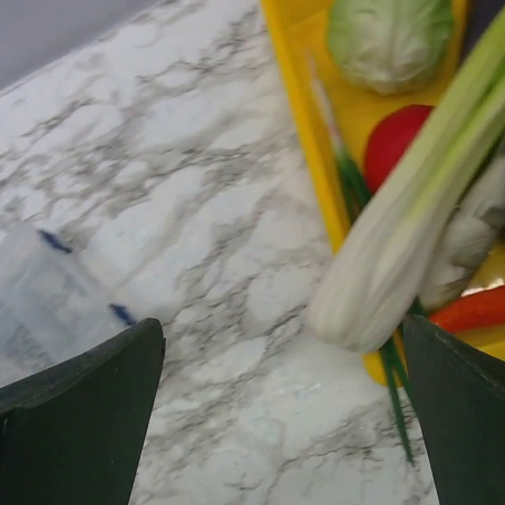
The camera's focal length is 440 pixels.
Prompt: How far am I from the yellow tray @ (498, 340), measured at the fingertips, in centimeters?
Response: Something like 18.5 cm.

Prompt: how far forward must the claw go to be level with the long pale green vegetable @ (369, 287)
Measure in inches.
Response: The long pale green vegetable @ (369, 287) is 2.8 in ahead.

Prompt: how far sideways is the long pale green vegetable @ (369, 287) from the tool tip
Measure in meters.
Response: Looks like 0.046 m to the right.

